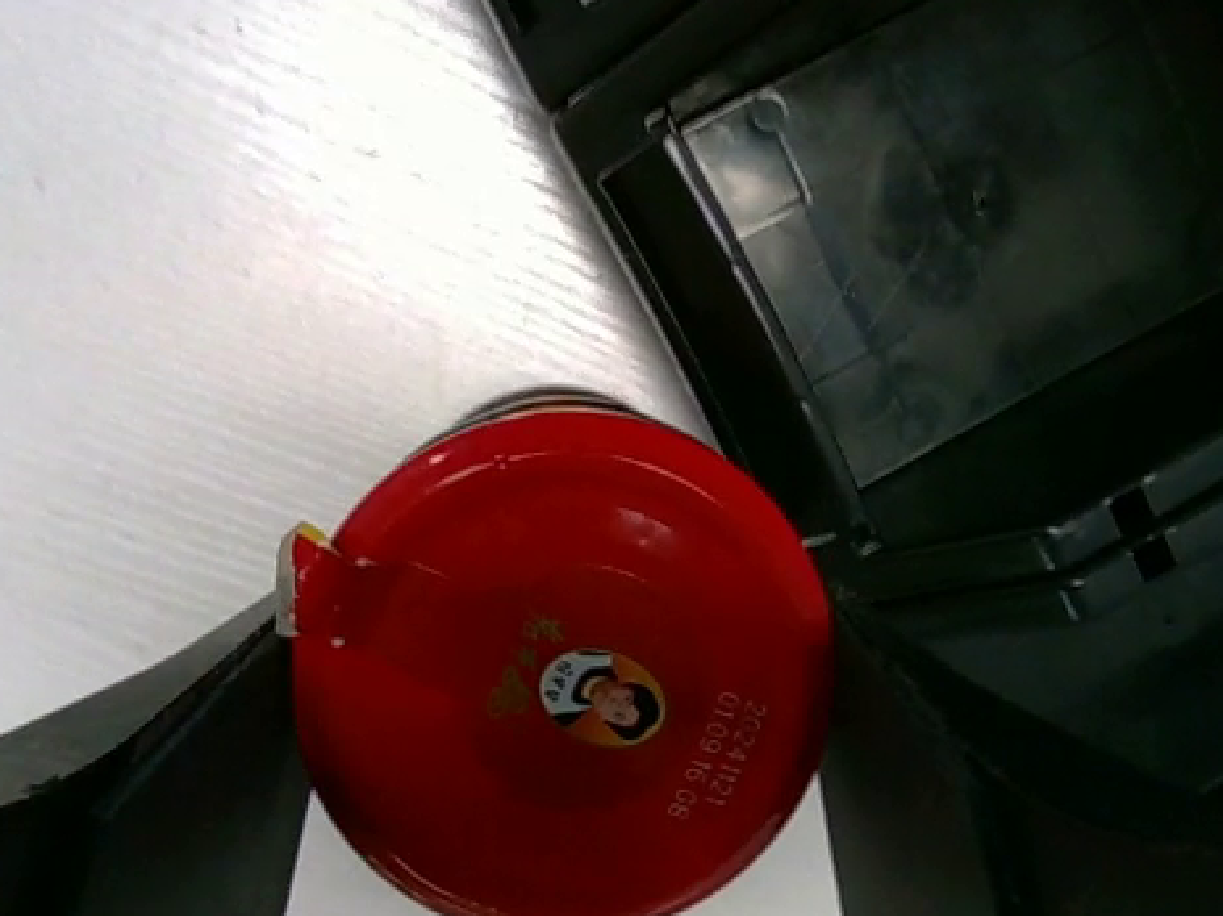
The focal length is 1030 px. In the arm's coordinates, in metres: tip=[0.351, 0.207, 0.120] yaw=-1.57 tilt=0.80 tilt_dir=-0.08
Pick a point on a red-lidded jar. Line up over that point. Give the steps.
Red-lidded jar: pixel (561, 648)
Spot straight below the gripper: (575, 606)
Gap right in the image ≈ -0.003 m
Gap up in the image ≈ 0.002 m
Image right, in the arm's axes = (cos(yaw), sin(yaw)) = (cos(-1.57), sin(-1.57)) = (0.001, -1.000)
Image up, in the arm's axes = (-sin(yaw), cos(yaw)) = (1.000, 0.001)
Move = gap right × image right + gap up × image up = -0.003 × (0.001, -1.000) + 0.002 × (1.000, 0.001) = (0.002, 0.003) m
New position = tip + move = (0.351, 0.207) + (0.002, 0.003) = (0.353, 0.210) m
Distance to move = √(0.002² + 0.003²) = 0.004 m
Lined up before moving (within 0.02 m)? 0.004 < 0.02, so yes
